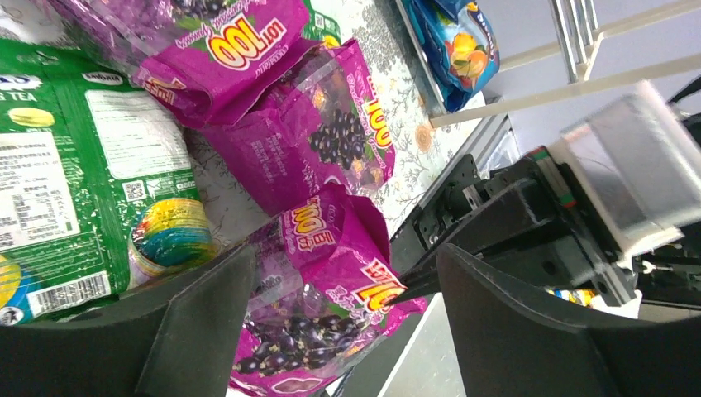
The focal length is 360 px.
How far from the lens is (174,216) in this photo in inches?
9.55

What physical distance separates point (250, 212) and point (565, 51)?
37.1cm

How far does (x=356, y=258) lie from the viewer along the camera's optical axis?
19.3 centimetres

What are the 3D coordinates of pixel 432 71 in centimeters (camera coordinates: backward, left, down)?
(-48.3, -11.0, -17.8)

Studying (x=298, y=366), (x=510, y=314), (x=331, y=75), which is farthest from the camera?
(x=331, y=75)

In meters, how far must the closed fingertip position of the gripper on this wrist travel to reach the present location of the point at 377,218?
0.055

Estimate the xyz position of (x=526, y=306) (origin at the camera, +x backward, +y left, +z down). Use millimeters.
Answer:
(-80, -40, 24)

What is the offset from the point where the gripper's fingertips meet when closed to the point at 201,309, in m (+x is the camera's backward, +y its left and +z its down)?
(0.057, 0.037, 0.009)

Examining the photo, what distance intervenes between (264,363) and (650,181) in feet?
0.680

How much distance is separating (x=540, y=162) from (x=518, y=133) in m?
0.660

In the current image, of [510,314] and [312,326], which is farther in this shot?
[312,326]

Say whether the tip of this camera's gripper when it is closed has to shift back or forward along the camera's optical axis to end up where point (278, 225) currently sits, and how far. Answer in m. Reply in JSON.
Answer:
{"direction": "forward", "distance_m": 0.058}

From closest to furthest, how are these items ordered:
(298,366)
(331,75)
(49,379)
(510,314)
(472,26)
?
(49,379) → (510,314) → (298,366) → (331,75) → (472,26)

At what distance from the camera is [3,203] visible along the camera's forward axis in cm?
18.2

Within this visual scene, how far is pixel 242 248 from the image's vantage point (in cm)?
13.3

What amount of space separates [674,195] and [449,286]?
0.249ft

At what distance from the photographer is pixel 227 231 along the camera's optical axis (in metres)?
0.296

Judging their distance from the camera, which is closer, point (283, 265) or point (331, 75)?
point (283, 265)

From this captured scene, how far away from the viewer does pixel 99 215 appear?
0.688 feet

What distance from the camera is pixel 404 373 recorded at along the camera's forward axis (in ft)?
1.461

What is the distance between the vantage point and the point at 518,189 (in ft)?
0.529

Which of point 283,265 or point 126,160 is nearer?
point 283,265

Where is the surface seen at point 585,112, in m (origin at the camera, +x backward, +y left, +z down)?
(-0.656, -0.435, -0.168)

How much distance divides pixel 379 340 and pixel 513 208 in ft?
0.456

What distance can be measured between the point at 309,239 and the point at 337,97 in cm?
14.4

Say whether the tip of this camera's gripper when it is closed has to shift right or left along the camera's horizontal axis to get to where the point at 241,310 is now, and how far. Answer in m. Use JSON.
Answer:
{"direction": "left", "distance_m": 0.037}

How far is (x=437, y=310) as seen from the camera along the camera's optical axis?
19.91 inches
